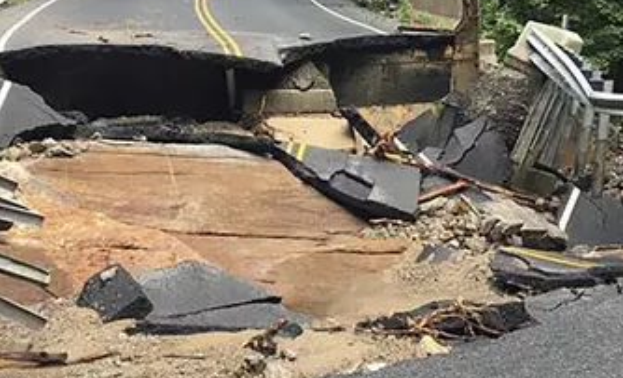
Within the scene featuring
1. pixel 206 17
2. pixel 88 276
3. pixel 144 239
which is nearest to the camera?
pixel 88 276

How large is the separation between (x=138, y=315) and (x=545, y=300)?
8.40 ft

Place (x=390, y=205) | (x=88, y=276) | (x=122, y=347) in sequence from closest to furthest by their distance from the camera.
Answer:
(x=122, y=347) → (x=88, y=276) → (x=390, y=205)

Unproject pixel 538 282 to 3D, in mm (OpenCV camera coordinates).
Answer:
(1528, 630, 6419)

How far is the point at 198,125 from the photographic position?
15010mm

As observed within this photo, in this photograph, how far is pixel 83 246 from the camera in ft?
25.9

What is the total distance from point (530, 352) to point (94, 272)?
143 inches

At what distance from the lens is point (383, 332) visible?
17.8ft

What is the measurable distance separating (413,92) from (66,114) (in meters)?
6.31

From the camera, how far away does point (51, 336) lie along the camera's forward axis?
550cm

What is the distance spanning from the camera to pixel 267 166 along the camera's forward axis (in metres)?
11.9

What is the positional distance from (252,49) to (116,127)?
11.2ft

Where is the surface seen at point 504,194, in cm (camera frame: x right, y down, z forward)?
(234, 7, 1150)

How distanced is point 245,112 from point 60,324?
10.2 m

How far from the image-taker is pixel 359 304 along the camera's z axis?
7.47 metres

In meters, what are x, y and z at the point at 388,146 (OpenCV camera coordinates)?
(1.07, -0.59, 13.04)

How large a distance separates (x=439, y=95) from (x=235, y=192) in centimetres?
699

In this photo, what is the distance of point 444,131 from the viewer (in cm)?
1361

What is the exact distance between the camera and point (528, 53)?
13.0 metres

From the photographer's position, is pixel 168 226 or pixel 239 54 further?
pixel 239 54

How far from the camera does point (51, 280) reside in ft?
22.3

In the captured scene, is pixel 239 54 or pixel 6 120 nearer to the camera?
pixel 6 120

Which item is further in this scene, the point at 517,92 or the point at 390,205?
the point at 517,92
